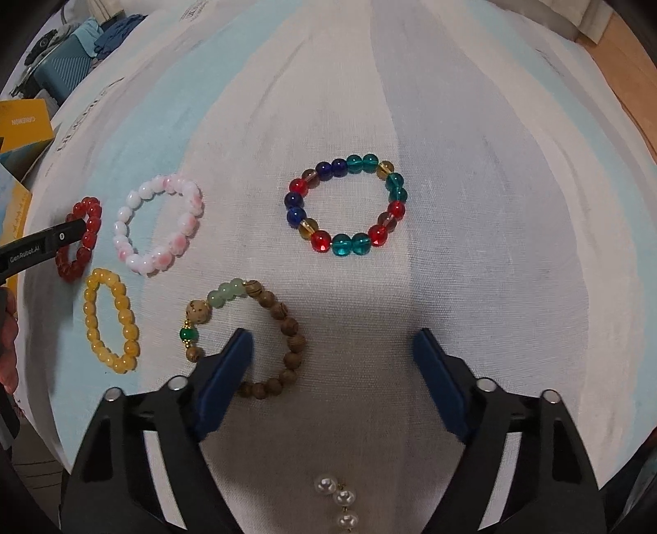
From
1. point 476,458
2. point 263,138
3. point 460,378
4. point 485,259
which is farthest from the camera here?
point 263,138

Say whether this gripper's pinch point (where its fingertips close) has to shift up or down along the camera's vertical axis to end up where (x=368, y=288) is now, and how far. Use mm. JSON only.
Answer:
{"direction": "up", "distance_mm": 27}

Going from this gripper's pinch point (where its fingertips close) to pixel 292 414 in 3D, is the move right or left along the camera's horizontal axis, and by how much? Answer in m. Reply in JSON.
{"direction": "left", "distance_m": 0.021}

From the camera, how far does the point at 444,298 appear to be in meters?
0.12

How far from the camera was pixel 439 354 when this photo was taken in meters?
0.09

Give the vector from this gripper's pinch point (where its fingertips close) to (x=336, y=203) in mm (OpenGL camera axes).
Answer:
(-1, 71, -4)

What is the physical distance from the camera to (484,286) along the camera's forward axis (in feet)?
0.39

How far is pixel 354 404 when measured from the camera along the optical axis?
0.338 ft

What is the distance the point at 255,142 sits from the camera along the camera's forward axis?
149 millimetres

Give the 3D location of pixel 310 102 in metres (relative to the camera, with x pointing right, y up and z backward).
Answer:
(-0.019, 0.128, -0.165)

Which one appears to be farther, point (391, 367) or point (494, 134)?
point (494, 134)

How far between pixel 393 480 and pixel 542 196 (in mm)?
211

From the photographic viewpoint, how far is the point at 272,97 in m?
0.17

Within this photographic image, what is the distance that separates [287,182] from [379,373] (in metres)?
0.11

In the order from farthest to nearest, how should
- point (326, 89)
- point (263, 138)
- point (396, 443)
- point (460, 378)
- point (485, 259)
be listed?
point (326, 89), point (263, 138), point (485, 259), point (396, 443), point (460, 378)

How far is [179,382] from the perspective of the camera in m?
0.07

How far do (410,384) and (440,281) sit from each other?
0.05 m

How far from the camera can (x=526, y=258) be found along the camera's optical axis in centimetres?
12.5

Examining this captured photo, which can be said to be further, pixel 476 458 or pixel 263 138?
pixel 263 138

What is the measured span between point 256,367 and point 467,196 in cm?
15.0

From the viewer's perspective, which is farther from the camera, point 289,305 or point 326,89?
point 326,89

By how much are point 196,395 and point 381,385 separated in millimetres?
78

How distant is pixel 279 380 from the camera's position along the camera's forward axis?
0.10 meters

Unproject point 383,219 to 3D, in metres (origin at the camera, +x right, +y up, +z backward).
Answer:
(0.024, 0.025, -0.126)

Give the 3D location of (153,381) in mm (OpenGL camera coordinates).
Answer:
(-101, -63, -103)

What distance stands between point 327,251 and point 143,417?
10.7 cm

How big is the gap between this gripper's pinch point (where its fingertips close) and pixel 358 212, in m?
0.07
